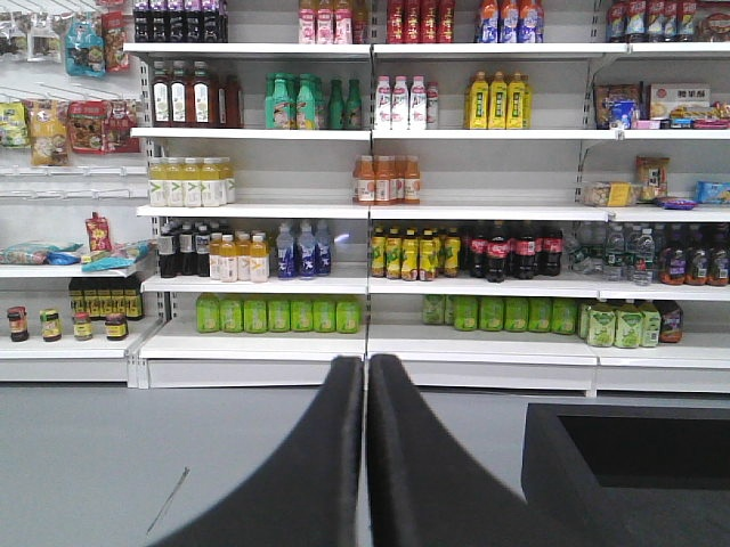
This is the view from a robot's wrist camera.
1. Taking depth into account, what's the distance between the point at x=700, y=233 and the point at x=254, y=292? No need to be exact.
Around 6 feet, point to point.
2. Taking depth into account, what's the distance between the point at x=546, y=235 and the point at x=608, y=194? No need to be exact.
Around 1 foot, point to point.
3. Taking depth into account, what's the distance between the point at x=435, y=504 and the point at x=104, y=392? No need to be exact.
Around 8 feet, point to point.
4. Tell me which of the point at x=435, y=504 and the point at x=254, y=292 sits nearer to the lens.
The point at x=435, y=504, by the look of it.
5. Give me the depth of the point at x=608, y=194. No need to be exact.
About 7 feet from the camera.
